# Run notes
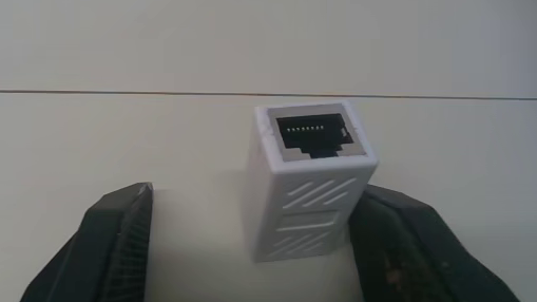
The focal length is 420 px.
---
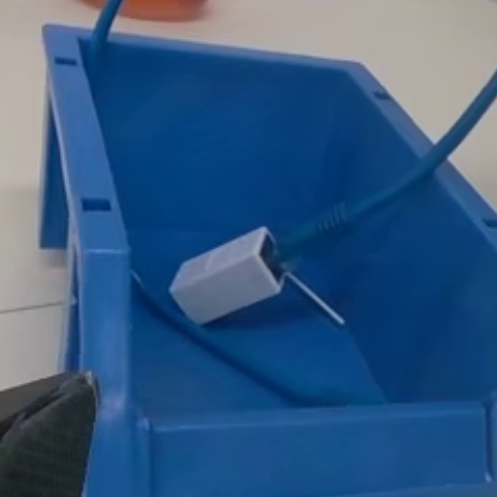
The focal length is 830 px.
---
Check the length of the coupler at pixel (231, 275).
39 mm
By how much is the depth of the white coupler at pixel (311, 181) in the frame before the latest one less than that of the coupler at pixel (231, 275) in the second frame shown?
207 mm
